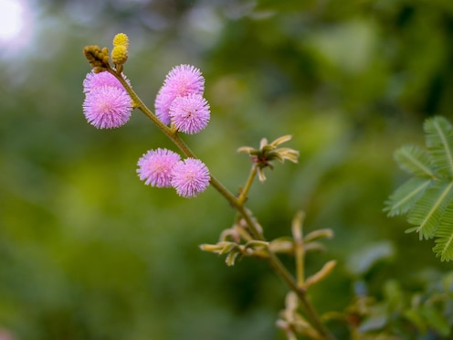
The flower cluster at (167,108) is at a depth of 10.9 in.
The bigger of the two, the green stem at (247,185) or the flower cluster at (167,108), is the flower cluster.
Measured end to end, the pink flower at (178,89) is approximately 0.7 in.
